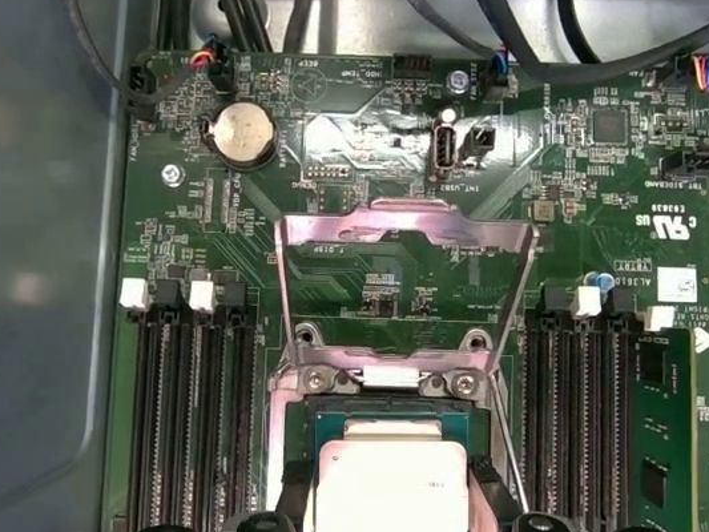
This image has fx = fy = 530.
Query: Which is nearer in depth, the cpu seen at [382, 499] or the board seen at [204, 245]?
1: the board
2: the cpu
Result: 2
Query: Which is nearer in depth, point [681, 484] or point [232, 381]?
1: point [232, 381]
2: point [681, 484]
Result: 2
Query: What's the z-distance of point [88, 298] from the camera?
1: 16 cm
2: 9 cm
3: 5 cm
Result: 1
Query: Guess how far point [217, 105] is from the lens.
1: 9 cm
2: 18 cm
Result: 2
